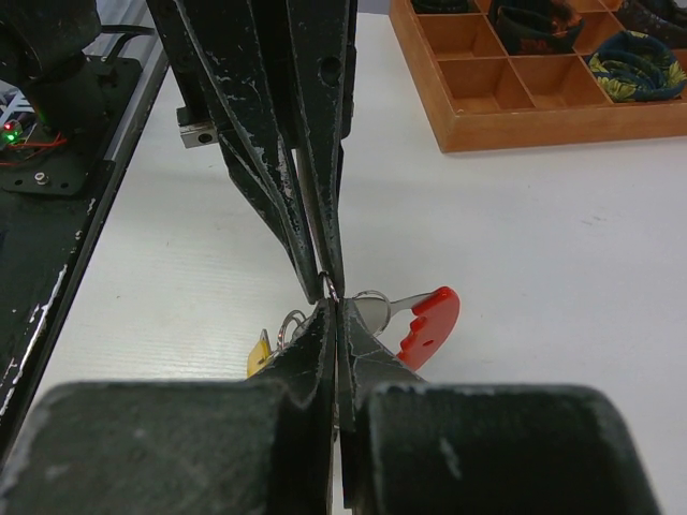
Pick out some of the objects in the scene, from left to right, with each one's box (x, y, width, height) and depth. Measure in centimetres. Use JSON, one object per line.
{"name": "wooden compartment tray", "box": [391, 0, 296, 152], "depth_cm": 47.7}
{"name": "rolled patterned fabric", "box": [489, 0, 95, 55], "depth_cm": 44.2}
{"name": "rolled patterned fabric", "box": [587, 31, 100, 72], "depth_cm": 45.7}

